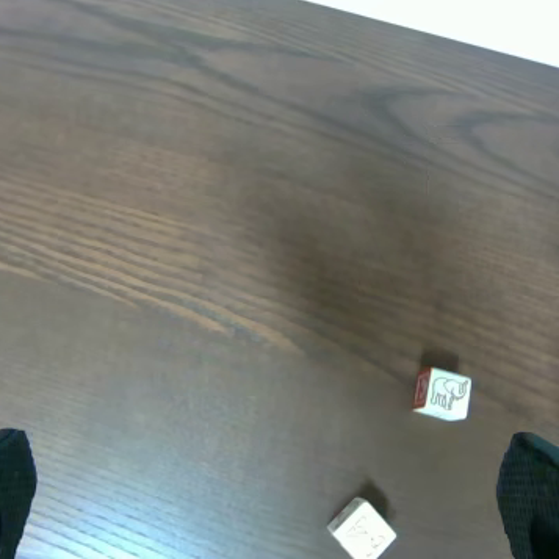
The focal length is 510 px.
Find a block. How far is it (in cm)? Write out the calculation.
Pixel: (440, 385)
Opposite edges: (415, 390), (468, 398)
Size in the image = √((468 − 415)² + (398 − 390)²) = 54 px
Actual size ≈ 3.7 cm
Depth = focal length × actual size ÷ size in the image = 510 × 3.7 ÷ 54 = 34.9 cm
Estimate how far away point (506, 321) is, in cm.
41.4
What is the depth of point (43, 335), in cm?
38.9
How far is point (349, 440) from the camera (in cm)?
37.8
